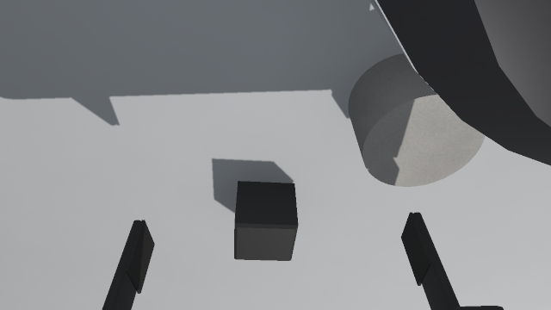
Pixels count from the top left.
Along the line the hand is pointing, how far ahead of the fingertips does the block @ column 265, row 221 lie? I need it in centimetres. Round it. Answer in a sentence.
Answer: Only counting the approach direction, the block @ column 265, row 221 is forward of the fingertip plane by 2 cm.
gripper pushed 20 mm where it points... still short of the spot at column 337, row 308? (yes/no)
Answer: Yes.
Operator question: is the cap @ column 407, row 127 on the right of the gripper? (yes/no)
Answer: Yes.
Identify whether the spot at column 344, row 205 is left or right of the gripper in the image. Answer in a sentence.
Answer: The spot at column 344, row 205 is positioned to the gripper's right.
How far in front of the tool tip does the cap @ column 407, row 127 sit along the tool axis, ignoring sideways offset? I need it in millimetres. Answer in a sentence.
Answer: The along-axis distance from the fingertips to the cap @ column 407, row 127 works out to 15 mm.
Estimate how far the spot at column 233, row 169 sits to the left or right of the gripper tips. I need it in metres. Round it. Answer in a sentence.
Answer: The lateral offset of the spot at column 233, row 169 from the gripper fingertips is 0.02 m left.
